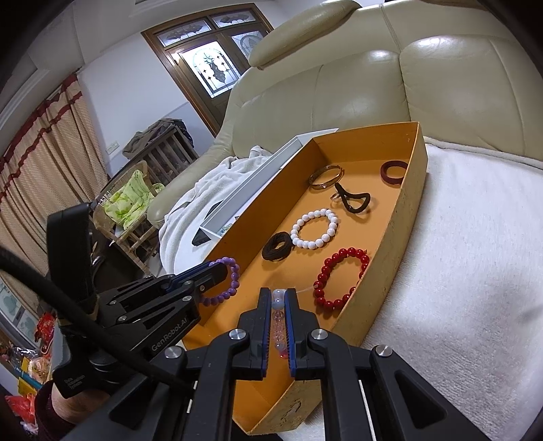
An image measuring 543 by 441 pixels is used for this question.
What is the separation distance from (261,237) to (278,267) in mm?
65

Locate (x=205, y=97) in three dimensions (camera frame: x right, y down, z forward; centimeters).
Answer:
(-97.5, -198.4, 232.9)

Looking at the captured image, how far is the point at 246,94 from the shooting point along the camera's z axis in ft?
2.675

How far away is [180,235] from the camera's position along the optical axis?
53.9cm

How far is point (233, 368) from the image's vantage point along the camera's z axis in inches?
2.55

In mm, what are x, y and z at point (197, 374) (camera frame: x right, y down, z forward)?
(-29, 51, 62)

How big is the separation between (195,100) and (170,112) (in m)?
0.398

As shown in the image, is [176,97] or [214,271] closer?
[214,271]

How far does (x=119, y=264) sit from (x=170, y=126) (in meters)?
1.330

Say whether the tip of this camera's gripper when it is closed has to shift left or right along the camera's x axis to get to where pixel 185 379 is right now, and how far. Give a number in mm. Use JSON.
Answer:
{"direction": "left", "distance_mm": 34}

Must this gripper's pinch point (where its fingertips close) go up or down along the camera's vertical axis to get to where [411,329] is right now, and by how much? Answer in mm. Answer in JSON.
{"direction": "down", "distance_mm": 34}

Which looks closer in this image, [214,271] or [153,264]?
[214,271]

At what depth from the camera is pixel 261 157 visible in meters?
0.588

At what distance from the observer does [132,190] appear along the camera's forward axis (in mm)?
1430

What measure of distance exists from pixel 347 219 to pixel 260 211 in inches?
4.92

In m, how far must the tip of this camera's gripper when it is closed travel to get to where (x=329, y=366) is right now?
0.071

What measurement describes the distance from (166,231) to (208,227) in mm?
313

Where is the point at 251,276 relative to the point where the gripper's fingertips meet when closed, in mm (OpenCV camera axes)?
(-32, 15, 150)

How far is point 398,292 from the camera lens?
15.2 cm

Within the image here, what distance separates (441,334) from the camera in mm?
105

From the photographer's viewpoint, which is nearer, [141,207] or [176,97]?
[141,207]

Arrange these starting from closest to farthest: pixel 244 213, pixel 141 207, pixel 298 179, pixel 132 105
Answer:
1. pixel 244 213
2. pixel 298 179
3. pixel 141 207
4. pixel 132 105

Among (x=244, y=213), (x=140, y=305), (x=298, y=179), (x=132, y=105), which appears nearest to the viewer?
(x=140, y=305)

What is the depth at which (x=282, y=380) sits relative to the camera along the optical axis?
0.158 meters

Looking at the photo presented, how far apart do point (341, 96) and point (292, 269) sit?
429 millimetres

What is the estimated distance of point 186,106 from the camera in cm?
219.8

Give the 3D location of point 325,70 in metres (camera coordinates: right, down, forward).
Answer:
(0.143, -0.471, 0.427)
